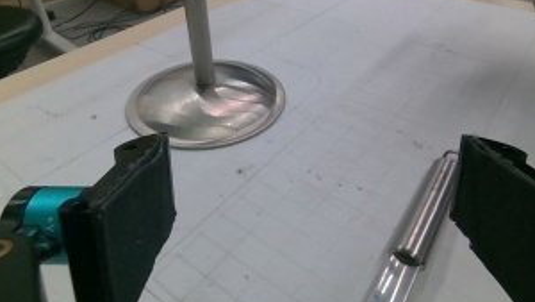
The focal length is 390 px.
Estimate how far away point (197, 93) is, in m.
0.363
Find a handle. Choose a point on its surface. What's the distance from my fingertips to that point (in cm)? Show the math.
Where the fingertips would meet: at (307, 163), depth ≈ 11.4 cm
Handle: at (414, 226), depth ≈ 24.6 cm
Ahead = object depth − fingertip depth = 24.6 − 11.4 = 13.2 cm
Right of the fingertips ≈ 7.9 cm
Down from the fingertips ≈ 4.9 cm
Straight-line distance = √(ahead² + right² + down²) = √(13.2² + 7.9² + 4.9²) = 16.1 cm
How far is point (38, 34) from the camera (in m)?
1.043
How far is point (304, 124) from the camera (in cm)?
34.0
